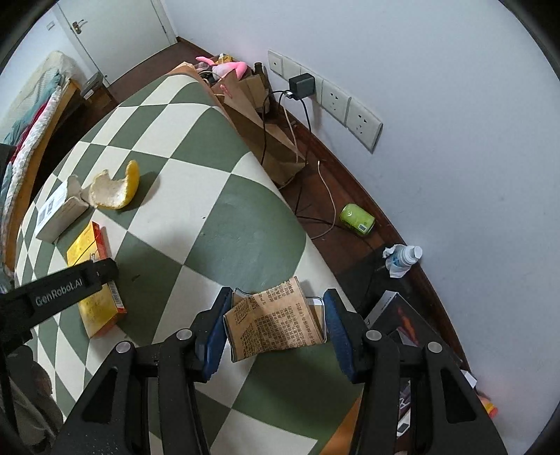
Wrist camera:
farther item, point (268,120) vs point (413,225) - Point (268,120).
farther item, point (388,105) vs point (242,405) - Point (388,105).
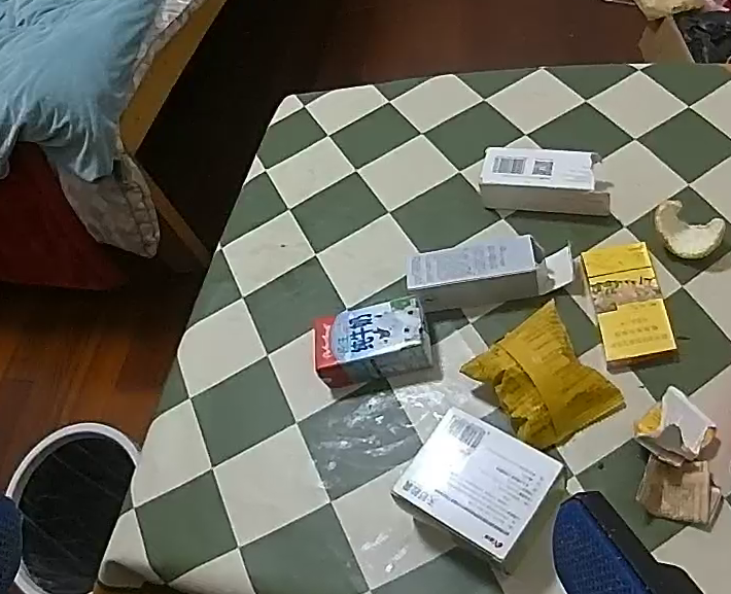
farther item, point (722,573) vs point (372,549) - Point (372,549).
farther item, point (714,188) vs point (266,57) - Point (266,57).
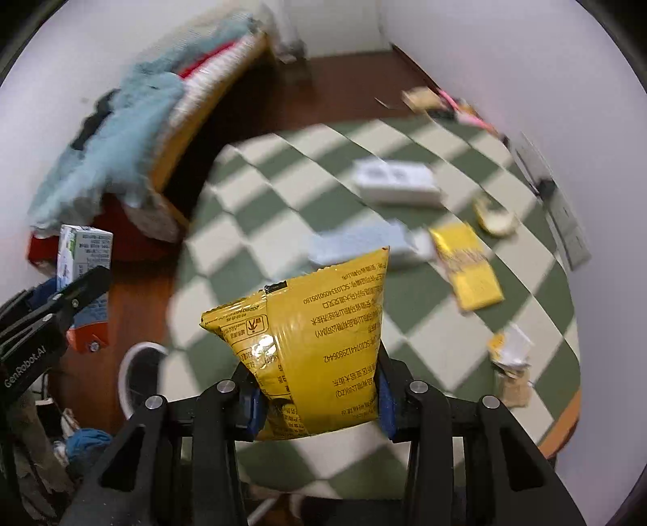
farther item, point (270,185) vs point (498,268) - Point (270,185).
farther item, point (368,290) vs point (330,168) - Point (330,168).
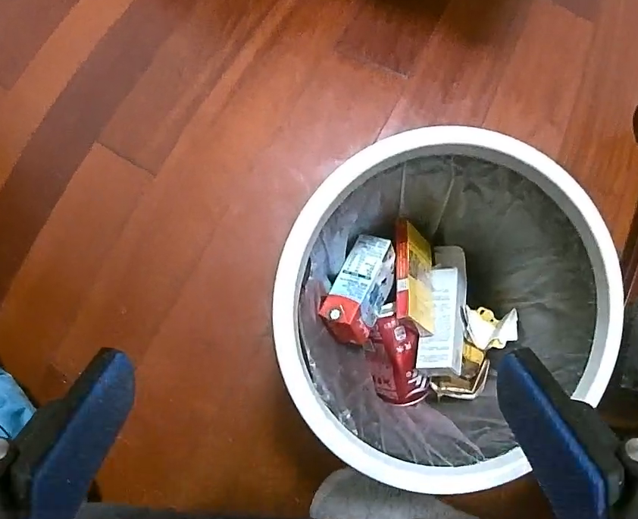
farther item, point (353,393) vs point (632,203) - Point (632,203).
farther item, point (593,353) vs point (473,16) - Point (473,16).
